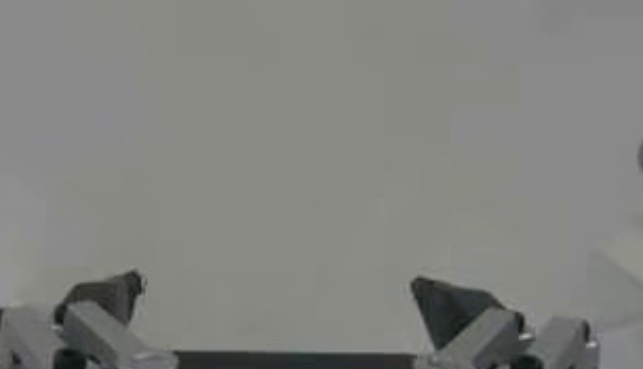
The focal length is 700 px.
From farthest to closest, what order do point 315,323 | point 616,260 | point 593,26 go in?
1. point 315,323
2. point 593,26
3. point 616,260

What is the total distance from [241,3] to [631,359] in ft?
1.52

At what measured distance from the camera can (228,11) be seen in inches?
25.69

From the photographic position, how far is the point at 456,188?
683 mm

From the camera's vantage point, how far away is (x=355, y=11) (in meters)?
0.65

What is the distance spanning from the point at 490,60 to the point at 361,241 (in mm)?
211

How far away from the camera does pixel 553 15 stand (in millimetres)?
647

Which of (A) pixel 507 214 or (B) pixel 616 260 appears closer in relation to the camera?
(B) pixel 616 260

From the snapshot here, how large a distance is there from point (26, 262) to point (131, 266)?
0.11 m

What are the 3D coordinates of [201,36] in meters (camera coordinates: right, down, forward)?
(-0.117, -0.143, 0.658)

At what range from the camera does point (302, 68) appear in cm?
66.2

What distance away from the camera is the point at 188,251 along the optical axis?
0.70 meters

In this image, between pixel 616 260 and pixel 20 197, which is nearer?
pixel 616 260

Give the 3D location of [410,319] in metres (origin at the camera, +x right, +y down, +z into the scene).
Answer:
(0.085, 0.131, 0.711)

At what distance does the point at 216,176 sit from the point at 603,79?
37.4 cm

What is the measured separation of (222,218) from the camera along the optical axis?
695 mm

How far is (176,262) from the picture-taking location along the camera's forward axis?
2.318 feet

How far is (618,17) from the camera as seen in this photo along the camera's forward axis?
0.65 meters

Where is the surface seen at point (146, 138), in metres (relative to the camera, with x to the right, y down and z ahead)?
(-0.176, -0.046, 0.680)

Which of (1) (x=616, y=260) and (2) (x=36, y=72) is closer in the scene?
(1) (x=616, y=260)

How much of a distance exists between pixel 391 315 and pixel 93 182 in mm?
326

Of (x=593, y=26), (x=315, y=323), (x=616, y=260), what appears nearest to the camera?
(x=616, y=260)

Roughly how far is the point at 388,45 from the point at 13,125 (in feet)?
1.26
